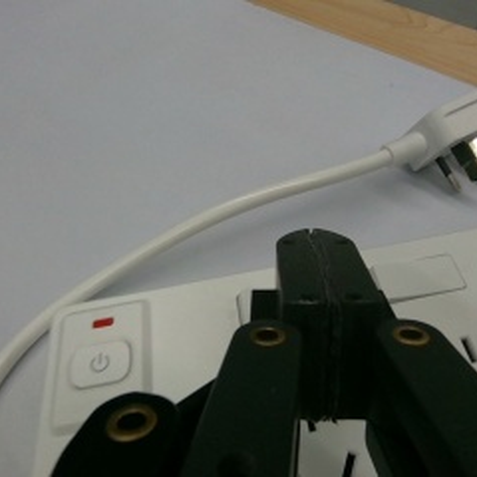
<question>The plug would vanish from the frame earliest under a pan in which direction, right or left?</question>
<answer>left</answer>
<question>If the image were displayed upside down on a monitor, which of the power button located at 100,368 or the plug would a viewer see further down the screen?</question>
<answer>the plug</answer>
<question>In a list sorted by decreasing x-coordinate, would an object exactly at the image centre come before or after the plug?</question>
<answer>after</answer>
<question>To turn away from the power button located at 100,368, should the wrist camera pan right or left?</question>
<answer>right</answer>
